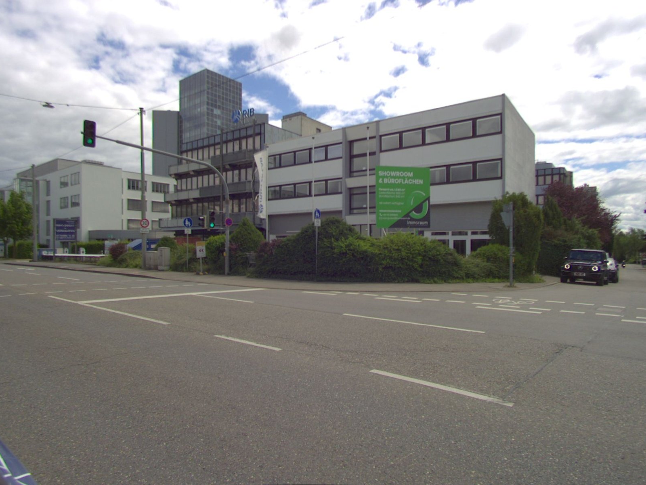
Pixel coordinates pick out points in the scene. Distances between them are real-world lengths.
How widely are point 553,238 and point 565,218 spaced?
3.39 meters

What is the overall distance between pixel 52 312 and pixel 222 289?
7.48 m

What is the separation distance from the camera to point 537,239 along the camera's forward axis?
69.4 ft

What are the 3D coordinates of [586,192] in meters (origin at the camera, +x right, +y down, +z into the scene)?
(25.91, -4.74, 40.66)

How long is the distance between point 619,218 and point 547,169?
155 ft

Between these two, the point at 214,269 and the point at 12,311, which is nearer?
the point at 12,311

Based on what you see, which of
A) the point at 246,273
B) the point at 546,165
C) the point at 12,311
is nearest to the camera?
the point at 12,311

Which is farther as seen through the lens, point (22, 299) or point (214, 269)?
point (214, 269)

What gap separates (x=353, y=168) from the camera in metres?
41.9

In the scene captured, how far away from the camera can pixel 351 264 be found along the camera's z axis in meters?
16.9

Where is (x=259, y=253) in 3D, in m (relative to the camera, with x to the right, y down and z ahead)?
(-3.11, 0.53, 19.39)

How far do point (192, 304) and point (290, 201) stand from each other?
1361 inches

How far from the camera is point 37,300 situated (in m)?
11.5

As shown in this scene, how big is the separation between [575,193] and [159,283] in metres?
39.9

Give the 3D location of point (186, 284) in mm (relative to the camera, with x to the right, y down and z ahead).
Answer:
(-6439, 1933, 18732)

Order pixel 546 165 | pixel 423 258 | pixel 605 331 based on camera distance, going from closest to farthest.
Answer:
pixel 605 331 < pixel 423 258 < pixel 546 165

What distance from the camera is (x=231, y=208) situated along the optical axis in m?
50.8

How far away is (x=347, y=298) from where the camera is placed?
1334 cm

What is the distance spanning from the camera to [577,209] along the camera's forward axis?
38410 mm

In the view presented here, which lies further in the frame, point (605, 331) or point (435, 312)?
point (435, 312)

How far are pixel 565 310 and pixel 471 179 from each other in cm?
3115

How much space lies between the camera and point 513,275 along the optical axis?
20.2 metres

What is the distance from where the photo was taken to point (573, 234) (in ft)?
106
